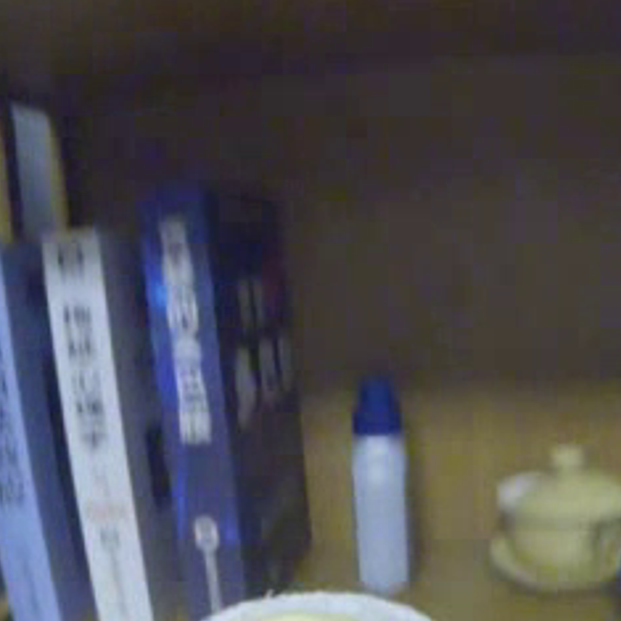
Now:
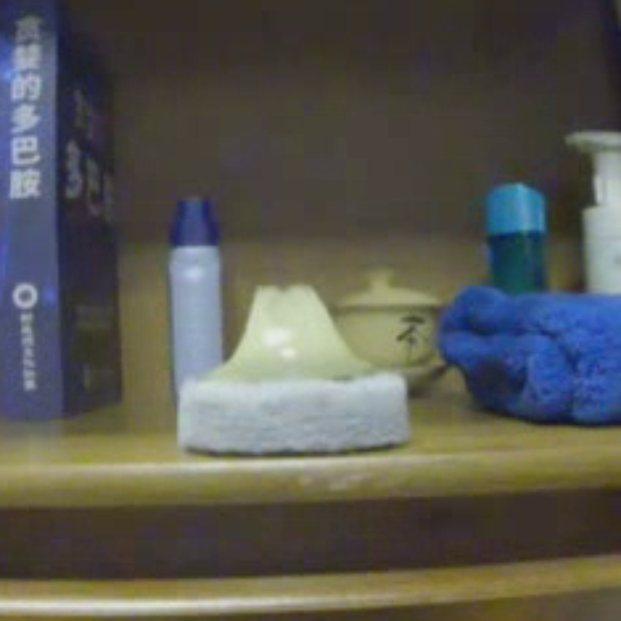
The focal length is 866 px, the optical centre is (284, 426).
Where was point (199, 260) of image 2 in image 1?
[382, 457]
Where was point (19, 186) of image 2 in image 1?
[188, 424]
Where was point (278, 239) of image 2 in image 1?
[468, 391]
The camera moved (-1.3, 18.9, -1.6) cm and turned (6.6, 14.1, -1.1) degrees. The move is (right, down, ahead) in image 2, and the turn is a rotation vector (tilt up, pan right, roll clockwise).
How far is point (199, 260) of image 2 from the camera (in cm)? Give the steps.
Match in image 1: (382, 457)
Lens distortion: too large to triangulate
Estimated depth: about 49.8 cm
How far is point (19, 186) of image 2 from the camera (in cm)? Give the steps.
Match in image 1: (188, 424)
Lens distortion: too large to triangulate
Estimated depth: about 42.4 cm
